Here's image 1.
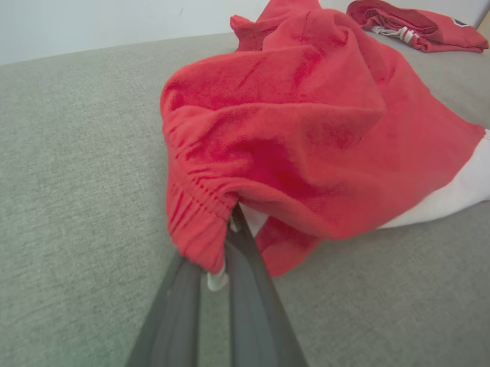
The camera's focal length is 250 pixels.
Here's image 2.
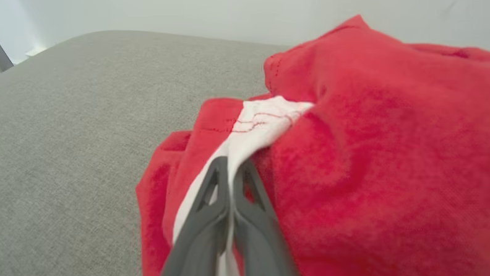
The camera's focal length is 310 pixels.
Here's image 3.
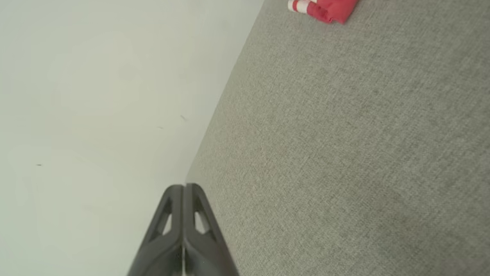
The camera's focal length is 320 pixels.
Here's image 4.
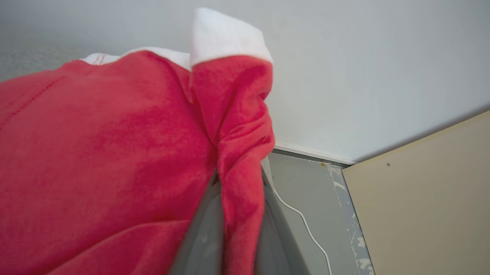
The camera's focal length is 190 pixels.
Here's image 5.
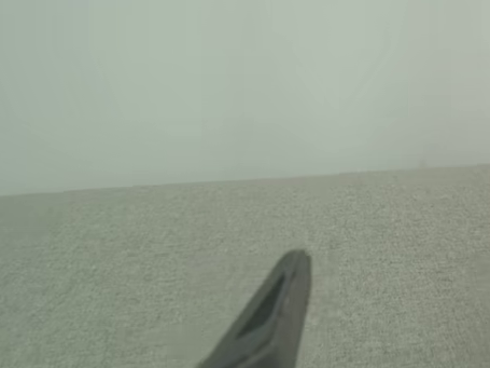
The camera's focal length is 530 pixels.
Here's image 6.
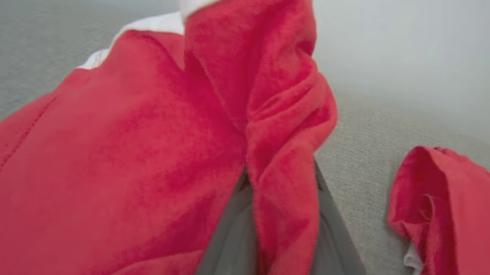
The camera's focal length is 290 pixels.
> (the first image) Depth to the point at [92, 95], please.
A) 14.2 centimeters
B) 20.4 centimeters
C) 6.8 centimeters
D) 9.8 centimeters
B
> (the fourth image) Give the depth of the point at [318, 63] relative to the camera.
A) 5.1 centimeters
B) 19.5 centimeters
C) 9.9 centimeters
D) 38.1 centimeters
D
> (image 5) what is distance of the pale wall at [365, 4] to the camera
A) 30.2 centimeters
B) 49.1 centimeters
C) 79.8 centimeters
B
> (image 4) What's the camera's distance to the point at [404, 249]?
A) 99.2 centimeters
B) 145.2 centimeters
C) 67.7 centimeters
C
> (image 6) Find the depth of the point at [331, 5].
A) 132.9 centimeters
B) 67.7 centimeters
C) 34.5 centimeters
C
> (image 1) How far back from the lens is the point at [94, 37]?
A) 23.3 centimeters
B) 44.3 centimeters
B
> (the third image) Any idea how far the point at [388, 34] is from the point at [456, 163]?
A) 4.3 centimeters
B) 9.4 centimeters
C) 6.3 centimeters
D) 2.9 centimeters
B
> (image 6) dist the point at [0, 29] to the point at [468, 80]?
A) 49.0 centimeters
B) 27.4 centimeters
A
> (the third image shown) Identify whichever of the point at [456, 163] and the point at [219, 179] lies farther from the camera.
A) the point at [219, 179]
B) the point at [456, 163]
A
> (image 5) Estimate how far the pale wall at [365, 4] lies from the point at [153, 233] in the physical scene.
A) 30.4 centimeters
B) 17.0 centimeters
A
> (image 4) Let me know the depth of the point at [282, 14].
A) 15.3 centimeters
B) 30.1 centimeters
B
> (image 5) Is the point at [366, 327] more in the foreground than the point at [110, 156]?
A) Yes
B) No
A
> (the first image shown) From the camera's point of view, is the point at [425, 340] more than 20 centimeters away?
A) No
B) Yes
A
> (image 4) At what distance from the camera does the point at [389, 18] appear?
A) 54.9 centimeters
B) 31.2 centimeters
B
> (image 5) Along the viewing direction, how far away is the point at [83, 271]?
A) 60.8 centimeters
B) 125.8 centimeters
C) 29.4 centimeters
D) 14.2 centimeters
C
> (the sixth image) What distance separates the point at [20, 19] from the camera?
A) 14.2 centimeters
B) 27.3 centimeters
B
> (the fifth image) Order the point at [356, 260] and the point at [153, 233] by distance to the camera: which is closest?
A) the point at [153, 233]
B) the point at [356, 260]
B
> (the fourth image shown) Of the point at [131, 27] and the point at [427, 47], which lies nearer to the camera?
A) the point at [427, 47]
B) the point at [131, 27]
B
